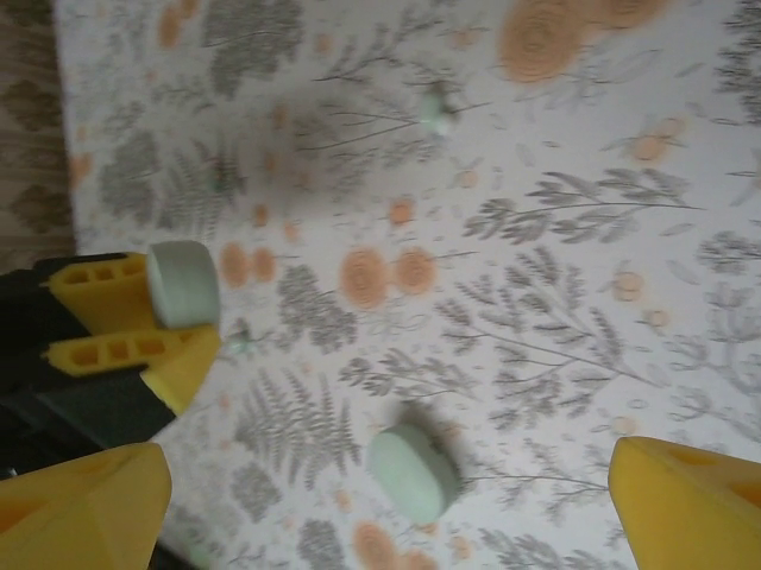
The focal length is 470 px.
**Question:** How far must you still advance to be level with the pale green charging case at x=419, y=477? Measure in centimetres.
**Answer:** 12.6

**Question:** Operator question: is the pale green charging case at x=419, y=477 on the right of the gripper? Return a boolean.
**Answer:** true

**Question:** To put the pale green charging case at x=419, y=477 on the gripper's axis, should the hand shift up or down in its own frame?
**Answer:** down

